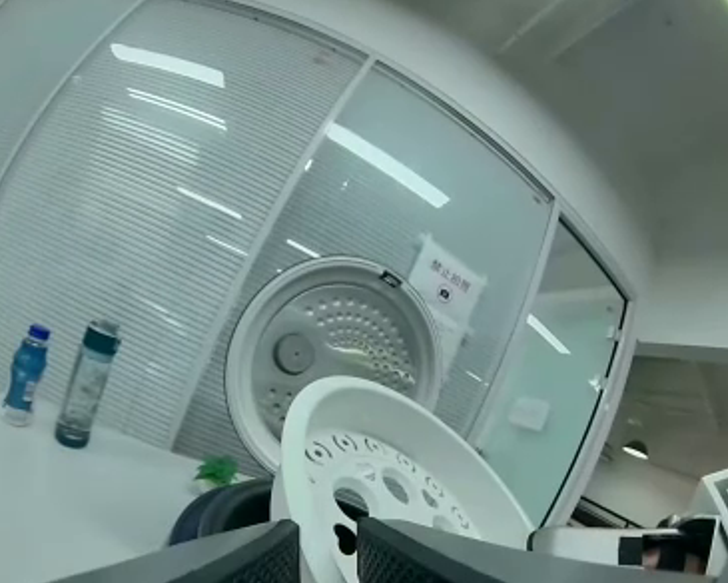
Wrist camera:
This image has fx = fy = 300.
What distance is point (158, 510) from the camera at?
34.8cm.
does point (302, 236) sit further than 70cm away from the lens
Yes.
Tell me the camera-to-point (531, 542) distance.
14.9cm.
